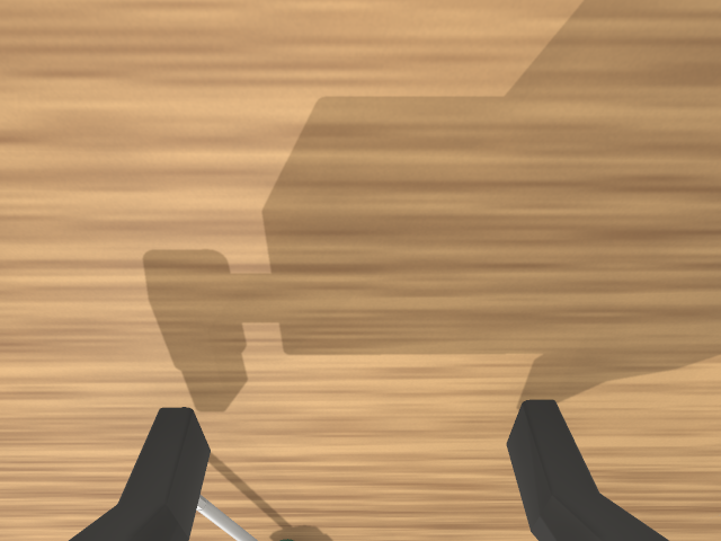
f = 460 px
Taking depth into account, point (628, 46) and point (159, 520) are 5in apart.
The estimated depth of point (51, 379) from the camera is 5in.
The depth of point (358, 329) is 5in.
